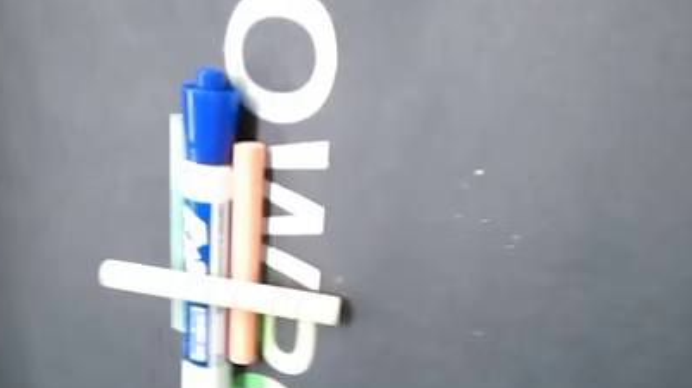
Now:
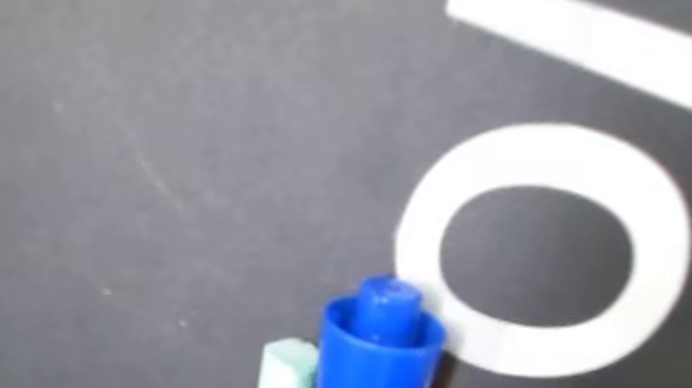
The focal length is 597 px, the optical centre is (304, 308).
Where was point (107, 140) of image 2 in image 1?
[109, 15]
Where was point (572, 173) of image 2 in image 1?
[285, 8]
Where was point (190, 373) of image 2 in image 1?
[151, 140]
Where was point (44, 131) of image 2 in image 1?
[84, 14]
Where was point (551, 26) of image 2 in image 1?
out of view
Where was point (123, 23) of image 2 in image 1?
out of view
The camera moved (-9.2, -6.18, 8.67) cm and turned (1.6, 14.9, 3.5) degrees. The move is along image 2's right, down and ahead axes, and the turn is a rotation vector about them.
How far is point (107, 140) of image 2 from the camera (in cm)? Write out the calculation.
Match in image 1: (109, 15)
Lens distortion: small
Corrected for the turn = (109, 15) rotated by (-1.6, -14.9, -3.5) degrees = (-100, 16)
Shift in x = -100 - 107 = -207 px
Pixels from centre = -100 - 304 = -404 px
Depth = (focal length × move right - pixels from centre × move ahead) / shift = (597 × (-9.2) - (-404) × 8.67) / (-207) = (-5492.4 - (-3502.68)) / (-207) = -1989.72 / (-207) = 9.6 cm
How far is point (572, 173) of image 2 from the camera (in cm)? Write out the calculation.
Match in image 1: (285, 8)
Lens distortion: small
Corrected for the turn = (285, 8) rotated by (-1.6, -14.9, -3.5) degrees = (107, 22)
Shift in x = 107 - 572 = -465 px
Pixels from centre = 107 - 304 = -197 px
Depth = (focal length × move right - pixels from centre × move ahead) / shift = (597 × (-9.2) - (-197) × 8.67) / (-465) = (-5492.4 - (-1707.99)) / (-465) = -3784.41 / (-465) = 8.1 cm
